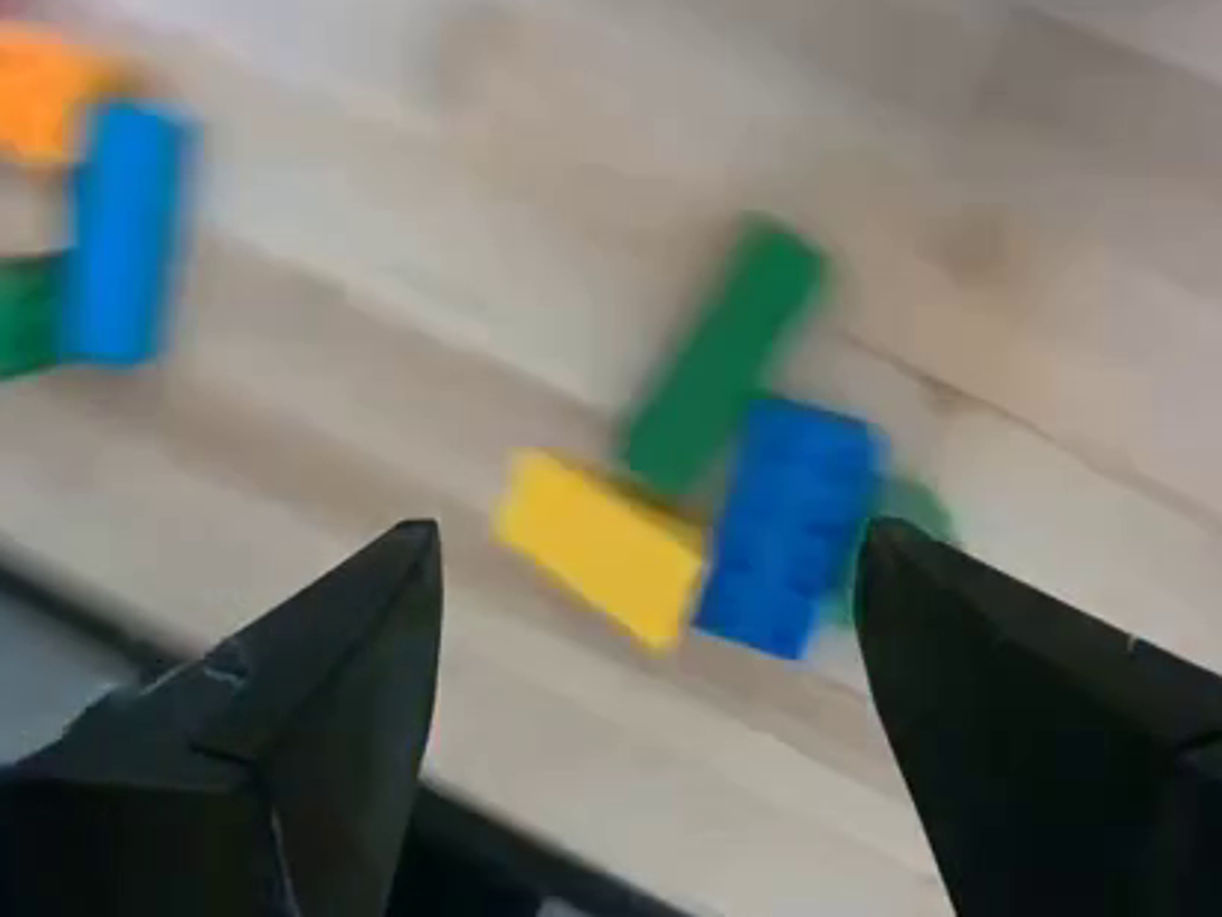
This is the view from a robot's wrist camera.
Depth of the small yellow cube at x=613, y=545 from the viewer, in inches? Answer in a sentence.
The estimated depth of the small yellow cube at x=613, y=545 from the camera is 10.1 in.

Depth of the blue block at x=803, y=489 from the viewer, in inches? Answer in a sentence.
The estimated depth of the blue block at x=803, y=489 from the camera is 9.5 in.

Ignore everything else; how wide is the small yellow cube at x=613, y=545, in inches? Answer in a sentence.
To grasp the small yellow cube at x=613, y=545, the gripper must open about 1.2 in.

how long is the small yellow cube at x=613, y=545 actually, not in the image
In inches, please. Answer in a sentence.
The longest side of the small yellow cube at x=613, y=545 is approximately 2.4 in.

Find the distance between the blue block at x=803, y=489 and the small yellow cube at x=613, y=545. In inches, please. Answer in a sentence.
The direct distance between the blue block at x=803, y=489 and the small yellow cube at x=613, y=545 works out to 2.0 in.

